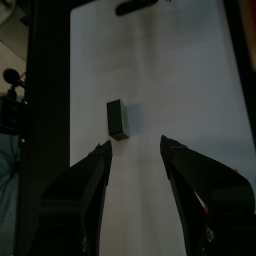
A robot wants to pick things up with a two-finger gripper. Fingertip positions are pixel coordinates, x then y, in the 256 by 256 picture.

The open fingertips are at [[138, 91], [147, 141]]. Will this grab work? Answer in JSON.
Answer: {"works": false, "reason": "misses"}

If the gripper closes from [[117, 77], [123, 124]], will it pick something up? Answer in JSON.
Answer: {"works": false, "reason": "finger_hits_object"}

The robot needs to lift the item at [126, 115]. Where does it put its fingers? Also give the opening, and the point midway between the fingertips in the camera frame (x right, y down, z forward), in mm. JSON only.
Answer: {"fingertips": [[106, 126], [134, 119]], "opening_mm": 45, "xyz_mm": [-13, -6, 239]}

